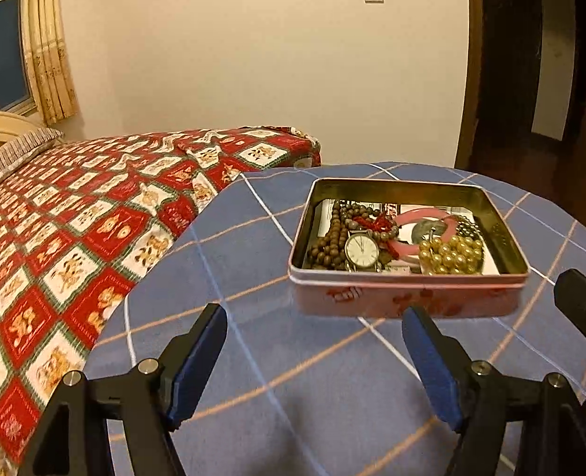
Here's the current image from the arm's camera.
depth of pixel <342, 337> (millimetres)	207
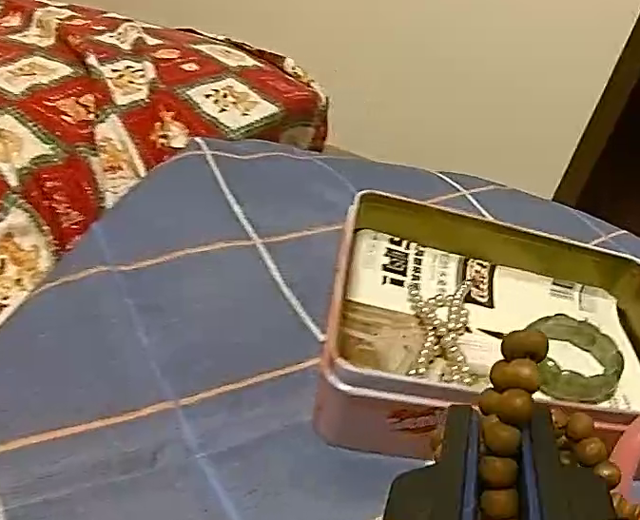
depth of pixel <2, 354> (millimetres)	237
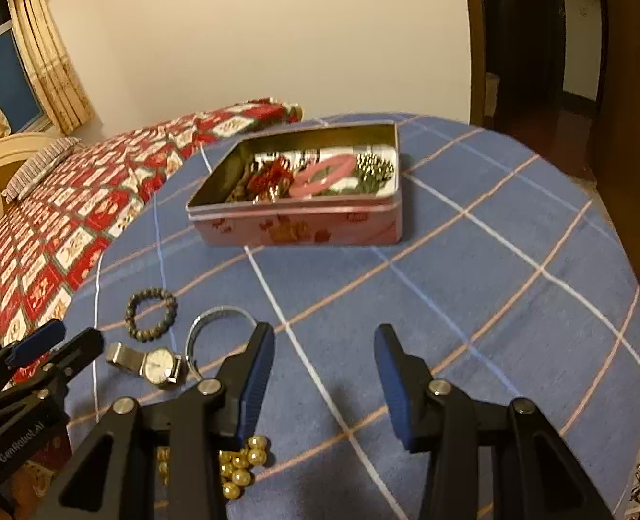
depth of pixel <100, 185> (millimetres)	523
